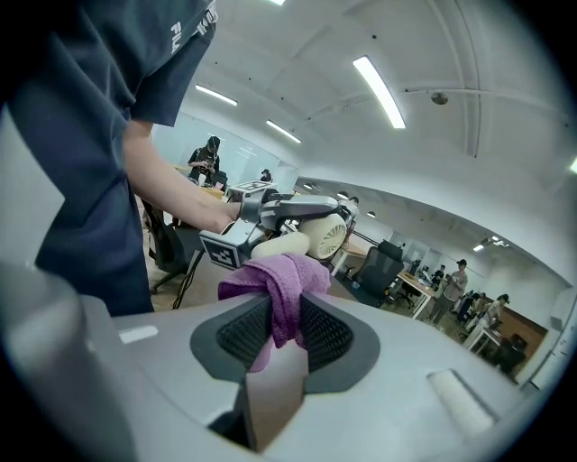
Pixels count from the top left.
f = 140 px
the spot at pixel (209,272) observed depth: 429 mm.
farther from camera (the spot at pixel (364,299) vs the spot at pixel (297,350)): The spot at pixel (364,299).
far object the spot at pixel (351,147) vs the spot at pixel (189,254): The spot at pixel (351,147).
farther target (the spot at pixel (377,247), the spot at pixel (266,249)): The spot at pixel (377,247).
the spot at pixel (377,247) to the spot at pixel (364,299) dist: 745 mm.
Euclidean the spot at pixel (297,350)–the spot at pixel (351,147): 4578 mm.
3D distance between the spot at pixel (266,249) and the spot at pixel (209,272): 407 mm.
